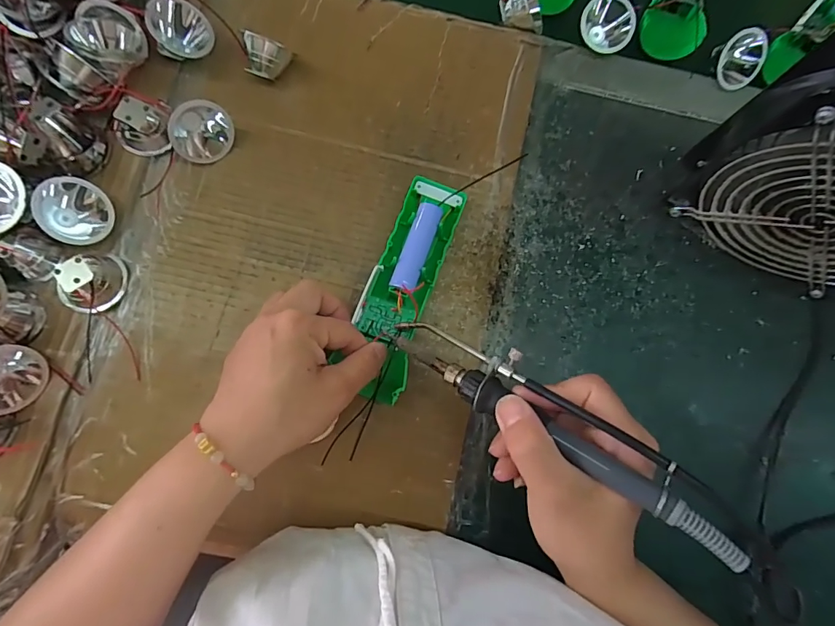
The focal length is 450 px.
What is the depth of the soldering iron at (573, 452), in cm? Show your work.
Opposite edges: (385, 331), (750, 561)
Real span across the view ≈ 23.1 cm
Span in the image = √((750 - 385)² + (561 - 331)²) = 431 px
Distance from the camera = focal length · real span / span in the image = 450 · 23.1 / 431 = 24.1 cm
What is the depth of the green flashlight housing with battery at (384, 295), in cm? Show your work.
Opposite edges: (446, 186), (376, 401)
Real span across the view ≈ 15.4 cm
Span in the image = √((446 - 376)² + (401 - 186)²) = 226 px
Distance from the camera = focal length · real span / span in the image = 450 · 15.4 / 226 = 30.7 cm
